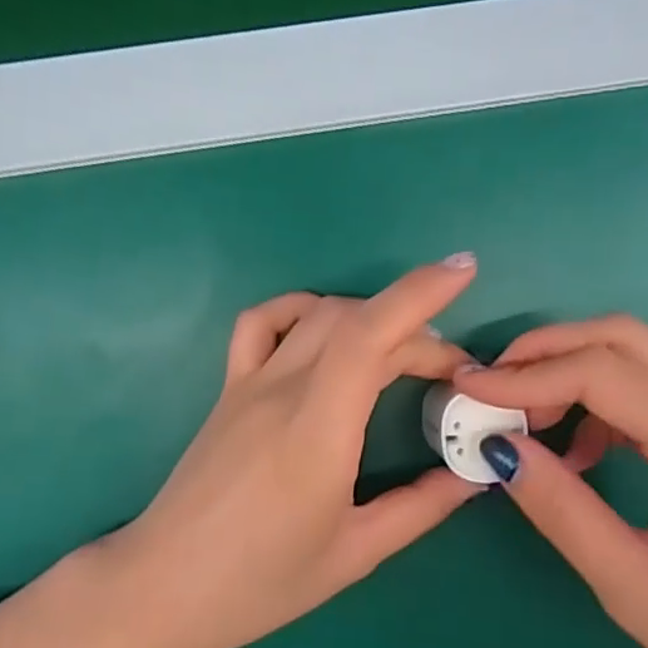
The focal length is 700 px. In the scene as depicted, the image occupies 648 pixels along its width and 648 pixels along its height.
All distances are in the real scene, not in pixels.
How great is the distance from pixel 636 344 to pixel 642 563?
6.1cm

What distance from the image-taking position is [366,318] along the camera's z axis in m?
0.196

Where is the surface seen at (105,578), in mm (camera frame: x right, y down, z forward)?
(-68, 78, 225)

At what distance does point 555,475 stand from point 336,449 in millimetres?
66

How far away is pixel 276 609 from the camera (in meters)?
0.222

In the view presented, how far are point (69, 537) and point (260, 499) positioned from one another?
9.2cm

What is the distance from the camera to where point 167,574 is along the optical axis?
22.0 centimetres

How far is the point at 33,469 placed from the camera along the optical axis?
0.857ft

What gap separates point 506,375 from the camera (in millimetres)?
213

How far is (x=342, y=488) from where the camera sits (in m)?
0.206

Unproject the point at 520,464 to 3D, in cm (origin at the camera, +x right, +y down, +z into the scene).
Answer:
(5.9, 4.1, 21.3)

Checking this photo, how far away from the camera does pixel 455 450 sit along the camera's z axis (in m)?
0.230

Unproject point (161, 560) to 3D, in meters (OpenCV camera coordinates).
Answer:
(-0.050, 0.072, 0.224)

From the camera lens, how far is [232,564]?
0.210 meters

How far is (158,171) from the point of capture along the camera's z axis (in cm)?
26.0
